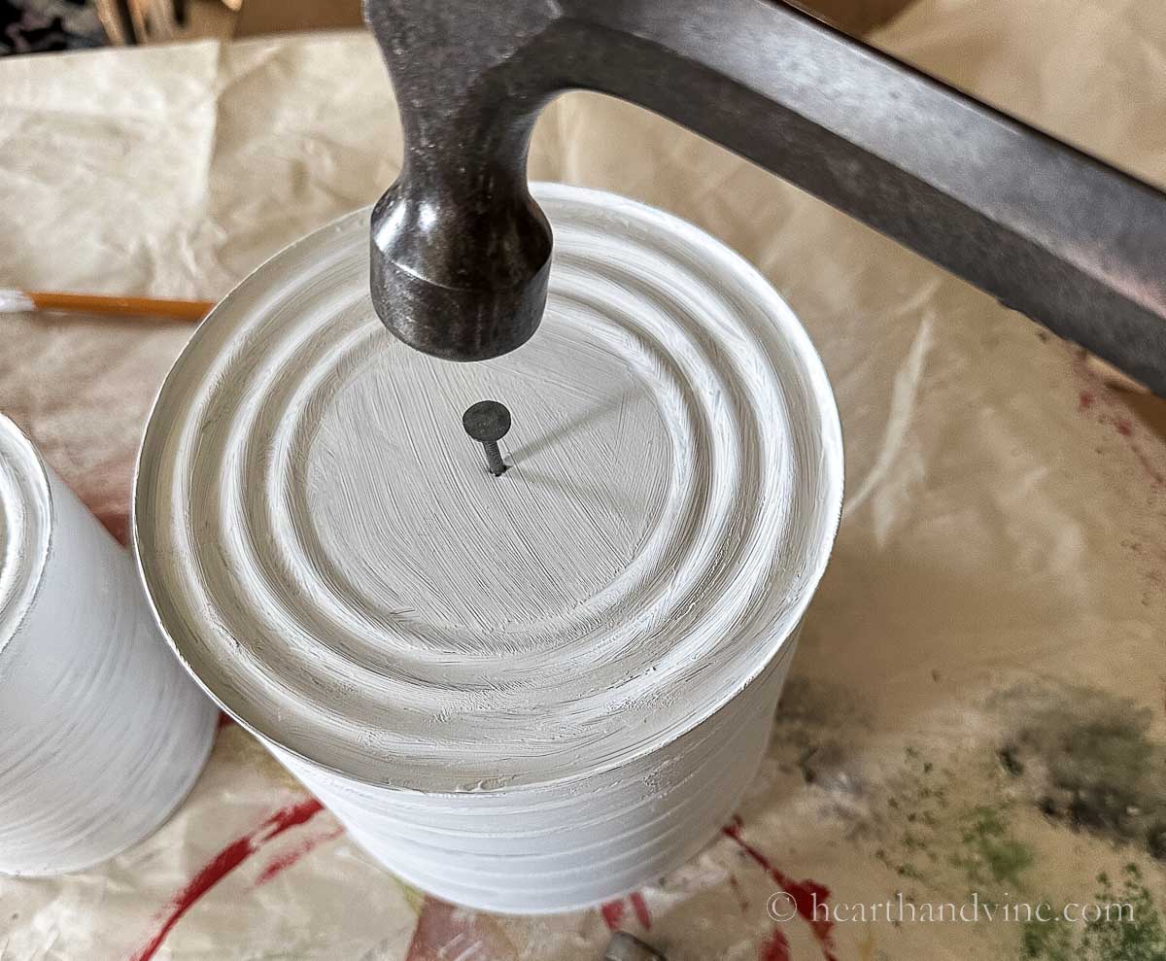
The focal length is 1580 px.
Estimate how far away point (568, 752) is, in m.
0.224
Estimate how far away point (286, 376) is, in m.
0.258
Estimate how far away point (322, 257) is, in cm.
27.1
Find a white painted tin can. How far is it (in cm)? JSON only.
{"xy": [519, 582], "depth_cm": 23.8}
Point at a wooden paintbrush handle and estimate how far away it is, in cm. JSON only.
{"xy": [121, 304], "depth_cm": 33.6}
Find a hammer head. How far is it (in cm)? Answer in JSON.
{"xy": [459, 272], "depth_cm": 20.7}
